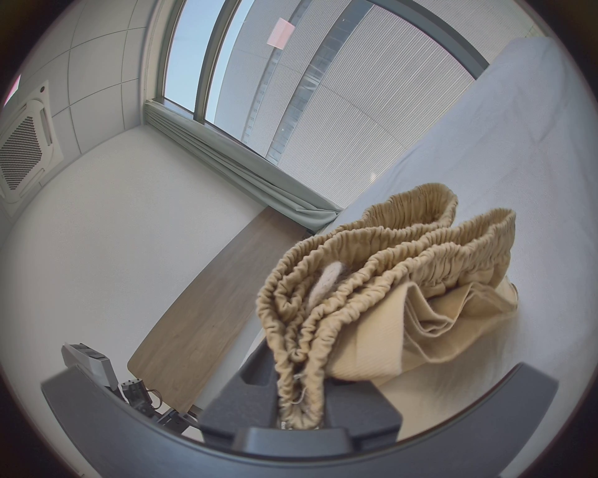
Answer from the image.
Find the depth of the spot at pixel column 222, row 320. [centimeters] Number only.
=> 77.7
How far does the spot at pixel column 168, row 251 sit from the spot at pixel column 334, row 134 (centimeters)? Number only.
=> 130.3
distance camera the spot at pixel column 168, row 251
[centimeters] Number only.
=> 86.2
